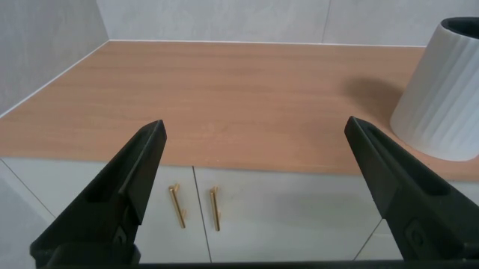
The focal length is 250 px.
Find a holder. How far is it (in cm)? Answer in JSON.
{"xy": [442, 97], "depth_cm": 38.5}
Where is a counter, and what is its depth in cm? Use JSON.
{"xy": [247, 97], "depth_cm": 58.5}
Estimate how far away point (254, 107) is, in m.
0.550
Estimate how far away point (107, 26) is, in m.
0.871
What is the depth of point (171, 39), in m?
0.894
